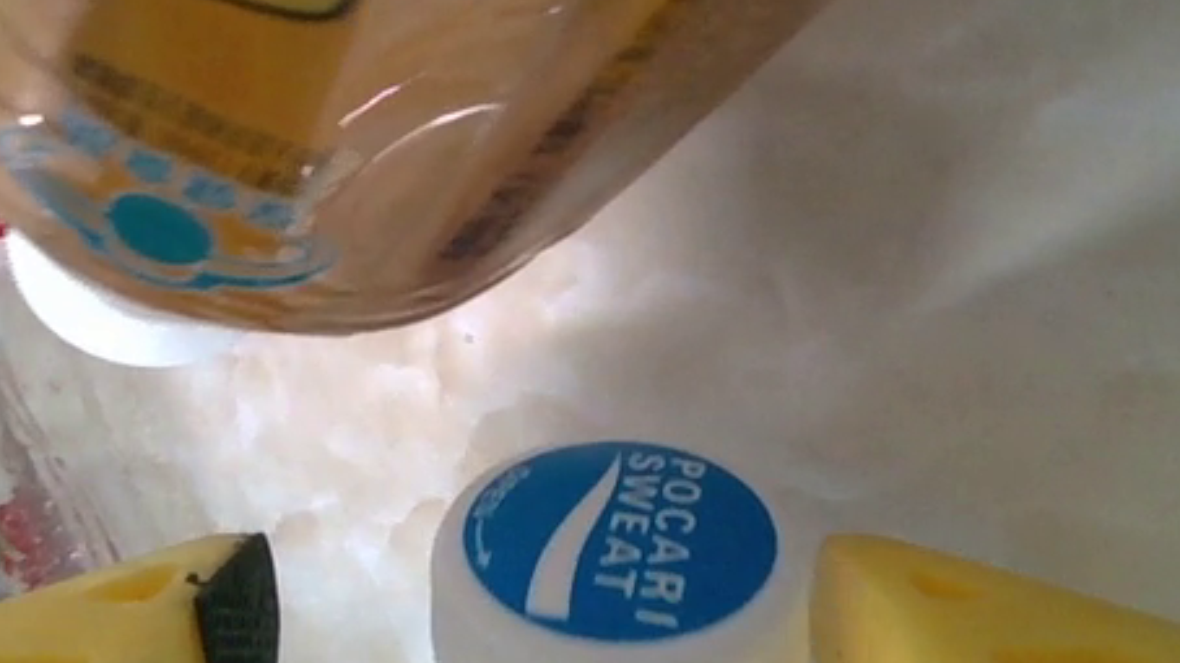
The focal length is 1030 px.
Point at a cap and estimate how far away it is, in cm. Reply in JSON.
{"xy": [619, 588], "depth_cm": 8.2}
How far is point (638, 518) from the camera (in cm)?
8.9
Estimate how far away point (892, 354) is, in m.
0.096
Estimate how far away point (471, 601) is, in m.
0.082
